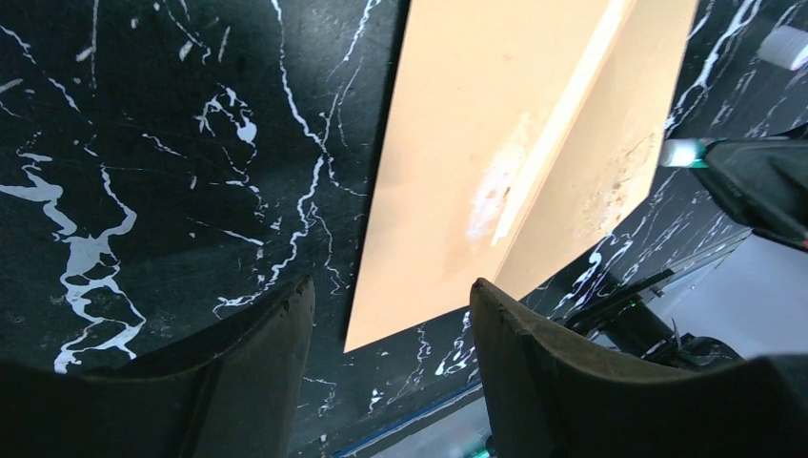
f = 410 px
gripper approach distance the small white cap at column 783, row 47 ... 16.0 centimetres
left or right from the jaws to the small white cap at column 783, row 47 ... right
